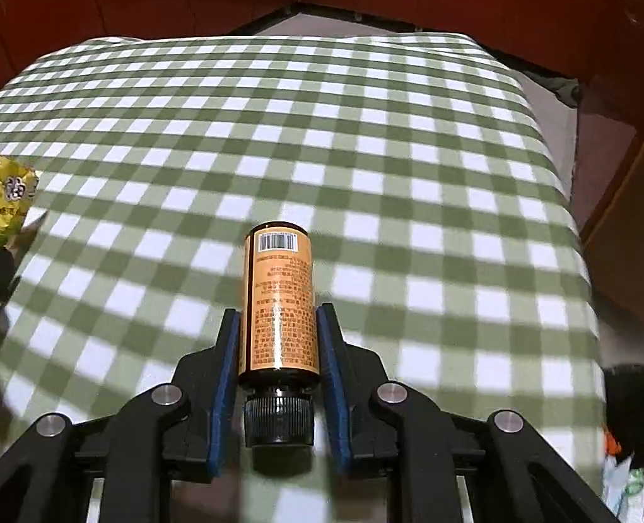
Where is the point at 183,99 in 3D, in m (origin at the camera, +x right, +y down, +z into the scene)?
(-0.091, -0.108, 0.230)

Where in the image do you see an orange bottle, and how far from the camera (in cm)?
[278,307], 10.9 cm

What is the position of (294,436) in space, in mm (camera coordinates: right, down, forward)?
(-6, 47, 96)

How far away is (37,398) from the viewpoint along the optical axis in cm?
11.3

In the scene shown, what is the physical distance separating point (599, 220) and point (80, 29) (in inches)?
57.83

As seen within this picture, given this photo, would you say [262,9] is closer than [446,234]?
No

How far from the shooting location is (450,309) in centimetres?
14.2

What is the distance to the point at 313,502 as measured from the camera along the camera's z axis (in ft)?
0.34

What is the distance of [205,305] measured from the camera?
0.464 ft

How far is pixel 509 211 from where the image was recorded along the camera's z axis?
17.1 centimetres

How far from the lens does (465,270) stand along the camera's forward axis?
0.15 metres

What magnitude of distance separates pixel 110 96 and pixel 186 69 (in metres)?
0.06

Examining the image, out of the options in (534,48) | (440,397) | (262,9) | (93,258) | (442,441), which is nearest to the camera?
(442,441)

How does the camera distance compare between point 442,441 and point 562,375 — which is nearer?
point 442,441

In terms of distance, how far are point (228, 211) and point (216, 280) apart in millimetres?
37

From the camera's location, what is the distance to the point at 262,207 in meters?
0.17

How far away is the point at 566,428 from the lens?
0.11m
